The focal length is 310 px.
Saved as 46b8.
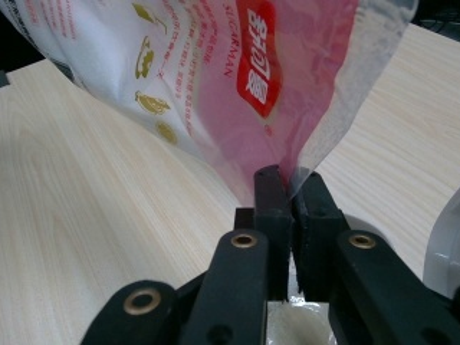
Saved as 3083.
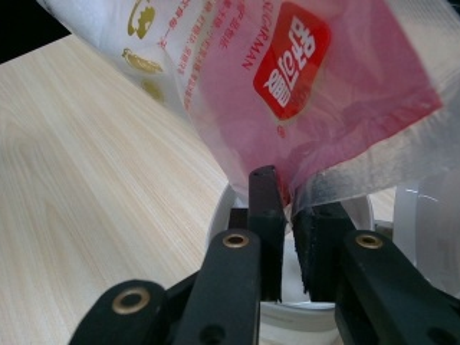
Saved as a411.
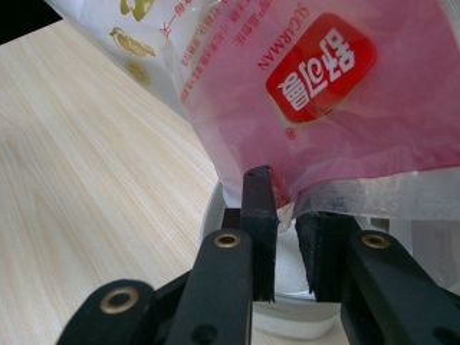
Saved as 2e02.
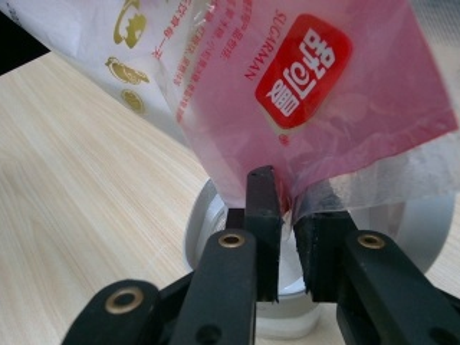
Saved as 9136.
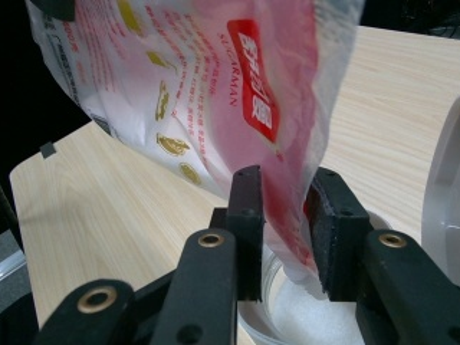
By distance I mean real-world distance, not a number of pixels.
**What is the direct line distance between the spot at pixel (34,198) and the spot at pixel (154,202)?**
20.0cm.

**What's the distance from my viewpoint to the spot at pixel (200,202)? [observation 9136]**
34.4cm.

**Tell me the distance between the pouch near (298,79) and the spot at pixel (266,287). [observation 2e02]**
5.3cm.

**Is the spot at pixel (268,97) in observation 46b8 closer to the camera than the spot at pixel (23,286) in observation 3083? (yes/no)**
Yes.

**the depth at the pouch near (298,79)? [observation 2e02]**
7.5cm.

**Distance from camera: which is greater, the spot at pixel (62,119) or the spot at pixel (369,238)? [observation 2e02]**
The spot at pixel (62,119).

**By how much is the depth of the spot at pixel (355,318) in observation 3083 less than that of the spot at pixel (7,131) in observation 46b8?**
33.2cm.

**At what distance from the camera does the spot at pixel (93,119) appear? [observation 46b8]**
39.2cm.

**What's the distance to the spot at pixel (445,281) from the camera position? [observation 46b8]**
11.8cm.

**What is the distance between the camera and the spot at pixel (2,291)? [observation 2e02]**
28.0cm.

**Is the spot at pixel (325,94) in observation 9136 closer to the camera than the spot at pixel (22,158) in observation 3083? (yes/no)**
Yes.

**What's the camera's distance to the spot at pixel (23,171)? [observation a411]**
32.8cm.

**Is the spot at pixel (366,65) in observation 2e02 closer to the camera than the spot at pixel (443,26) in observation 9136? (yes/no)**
Yes.

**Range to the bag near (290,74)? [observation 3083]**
8.2cm.

